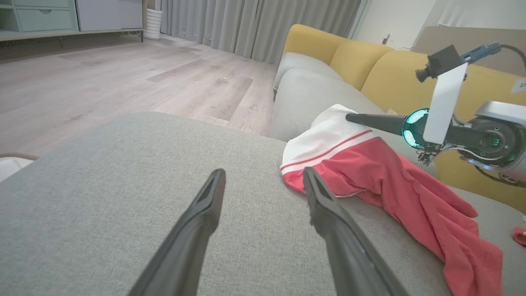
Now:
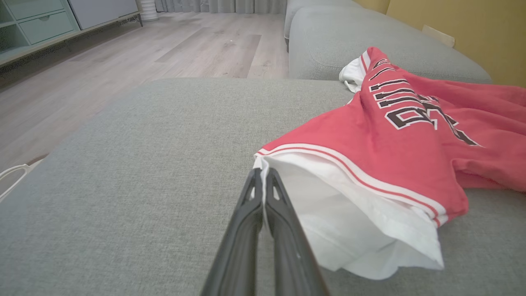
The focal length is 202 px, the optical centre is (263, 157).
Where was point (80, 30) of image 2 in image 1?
[79, 31]
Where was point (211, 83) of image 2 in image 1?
[200, 130]
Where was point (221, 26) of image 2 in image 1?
[218, 62]
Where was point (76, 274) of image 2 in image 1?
out of view
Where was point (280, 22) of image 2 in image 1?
[272, 72]
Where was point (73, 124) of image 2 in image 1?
[42, 123]
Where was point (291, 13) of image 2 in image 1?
[283, 69]
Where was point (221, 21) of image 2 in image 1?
[219, 58]
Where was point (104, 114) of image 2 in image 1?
[90, 139]
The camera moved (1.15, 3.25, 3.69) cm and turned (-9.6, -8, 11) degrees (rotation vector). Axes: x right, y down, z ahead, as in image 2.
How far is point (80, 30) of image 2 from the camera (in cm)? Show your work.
Match in image 1: (79, 31)
Lens distortion: too large to triangulate
Depth ≈ 156.5 cm
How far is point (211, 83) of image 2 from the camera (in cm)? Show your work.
Match in image 1: (200, 130)
Lens distortion: small
With the camera's turn undone = (200, 130) rotated by (9.6, 8, -11) degrees = (221, 106)
Shift in y = 106 − 83 = 23 px
Pixels from centre = 106 − 157 = -51 px
Depth = (focal length × move down − pixels from centre × move ahead) ÷ shift = (202 × 3.25 − (-51) × 3.69) ÷ 23 = (656.5 − (-188.19)) ÷ 23 = 844.69 ÷ 23 = 36.7 cm
